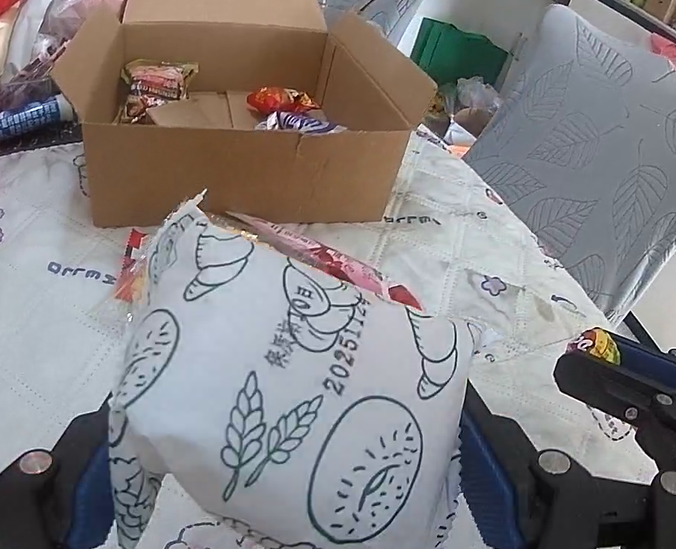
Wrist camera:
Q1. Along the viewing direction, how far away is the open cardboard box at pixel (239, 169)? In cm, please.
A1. 29.4 cm

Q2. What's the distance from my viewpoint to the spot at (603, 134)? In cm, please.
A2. 62.2 cm

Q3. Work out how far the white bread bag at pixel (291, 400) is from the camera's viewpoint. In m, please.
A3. 0.074 m

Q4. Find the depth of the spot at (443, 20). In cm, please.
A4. 207.3 cm

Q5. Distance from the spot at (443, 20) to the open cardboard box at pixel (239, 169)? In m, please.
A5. 2.263 m

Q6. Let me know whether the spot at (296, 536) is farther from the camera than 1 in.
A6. yes

